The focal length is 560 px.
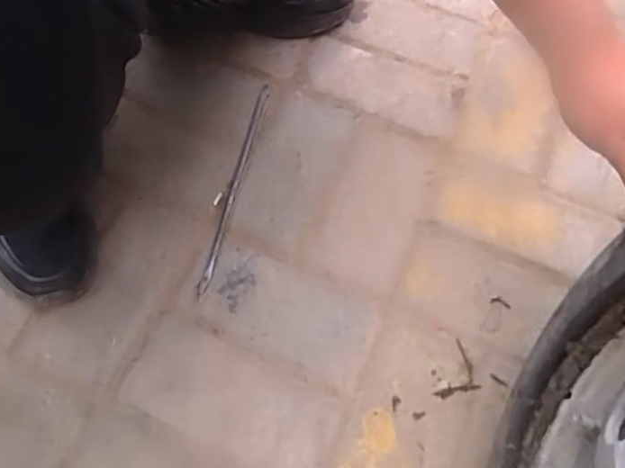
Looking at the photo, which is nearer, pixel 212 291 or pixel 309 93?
pixel 212 291

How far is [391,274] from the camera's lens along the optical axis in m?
0.587

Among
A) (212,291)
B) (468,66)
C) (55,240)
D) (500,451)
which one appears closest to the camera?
(500,451)

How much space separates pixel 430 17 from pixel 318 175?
0.943 feet

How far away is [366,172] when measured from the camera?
62.0 centimetres

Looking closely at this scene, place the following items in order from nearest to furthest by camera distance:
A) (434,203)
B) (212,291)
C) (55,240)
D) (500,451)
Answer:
(500,451), (55,240), (212,291), (434,203)

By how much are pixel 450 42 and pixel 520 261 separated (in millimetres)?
291

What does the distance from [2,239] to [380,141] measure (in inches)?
16.08

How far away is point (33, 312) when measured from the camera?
50.8 cm

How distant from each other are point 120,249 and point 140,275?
3.5 cm

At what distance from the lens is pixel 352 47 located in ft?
2.284

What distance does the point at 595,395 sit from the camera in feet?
1.320

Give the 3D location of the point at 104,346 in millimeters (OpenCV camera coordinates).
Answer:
(-194, 105, 508)

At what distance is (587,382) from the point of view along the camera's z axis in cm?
40.2

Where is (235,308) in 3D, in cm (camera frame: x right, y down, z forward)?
(-7.8, 7.1, 54.9)

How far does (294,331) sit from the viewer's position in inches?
21.63

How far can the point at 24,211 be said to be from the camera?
0.223 metres

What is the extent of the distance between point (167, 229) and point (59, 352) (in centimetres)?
15.7

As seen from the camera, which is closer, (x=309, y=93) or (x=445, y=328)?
(x=445, y=328)

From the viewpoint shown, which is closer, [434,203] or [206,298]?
[206,298]

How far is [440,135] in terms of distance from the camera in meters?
0.660

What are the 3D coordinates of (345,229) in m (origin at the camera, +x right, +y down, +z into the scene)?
(0.031, -0.006, 0.594)
